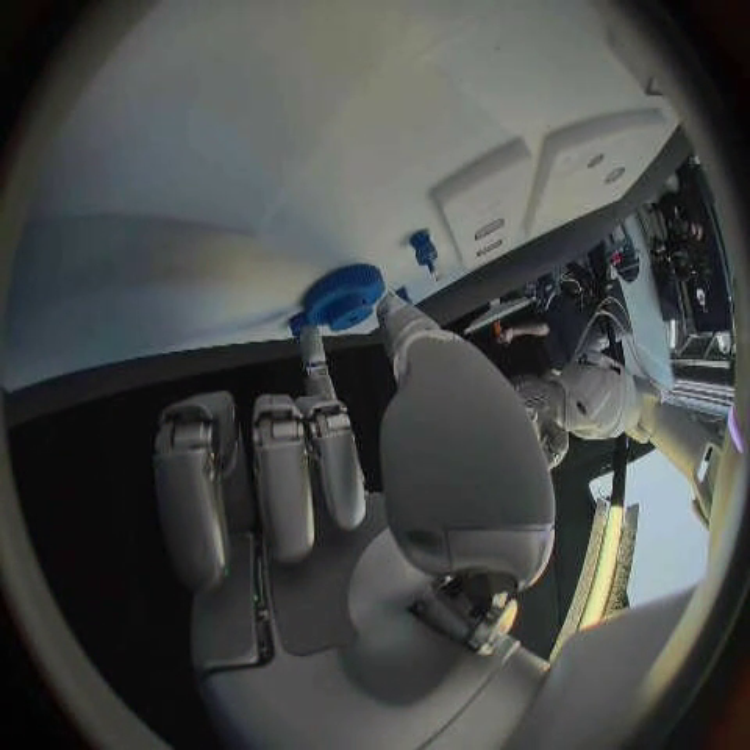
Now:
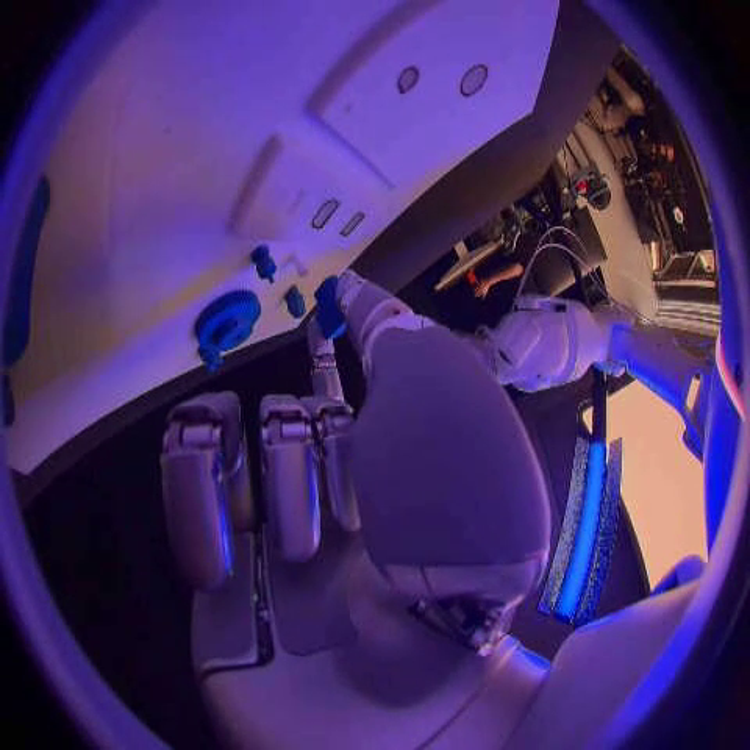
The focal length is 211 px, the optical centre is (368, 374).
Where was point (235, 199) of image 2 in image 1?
[462, 166]
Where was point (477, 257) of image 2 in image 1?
[506, 310]
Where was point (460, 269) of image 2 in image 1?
[488, 319]
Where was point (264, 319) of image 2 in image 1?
hidden
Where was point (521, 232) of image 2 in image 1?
[556, 293]
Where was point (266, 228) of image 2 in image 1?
[457, 215]
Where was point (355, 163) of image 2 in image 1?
[530, 200]
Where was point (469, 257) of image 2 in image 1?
[499, 309]
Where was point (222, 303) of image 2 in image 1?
[353, 276]
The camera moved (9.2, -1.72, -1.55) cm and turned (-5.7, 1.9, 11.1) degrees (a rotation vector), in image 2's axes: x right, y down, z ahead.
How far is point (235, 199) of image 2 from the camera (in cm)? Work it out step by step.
In image 1: (462, 166)
Lens distortion: too large to triangulate
Depth ≈ 8.0 cm
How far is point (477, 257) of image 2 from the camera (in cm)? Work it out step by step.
In image 1: (506, 310)
Lens distortion: too large to triangulate
Depth ≈ 121.8 cm
